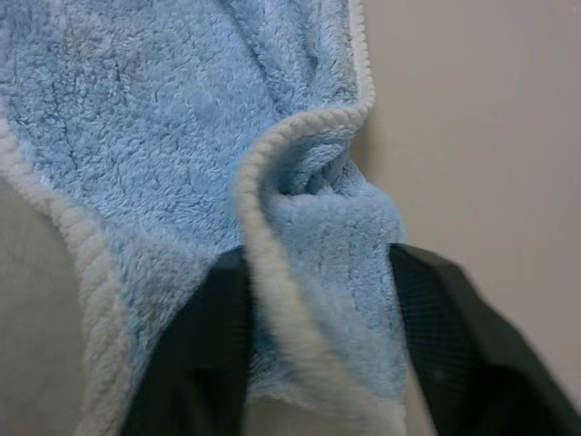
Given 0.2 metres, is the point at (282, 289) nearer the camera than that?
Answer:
yes
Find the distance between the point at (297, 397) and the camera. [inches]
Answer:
3.2 inches
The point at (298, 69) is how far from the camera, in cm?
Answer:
12.2 centimetres
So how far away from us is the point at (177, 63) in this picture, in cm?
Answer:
11.5 centimetres
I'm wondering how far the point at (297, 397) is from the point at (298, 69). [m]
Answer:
0.101 metres
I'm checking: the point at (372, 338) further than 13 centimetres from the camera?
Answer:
no
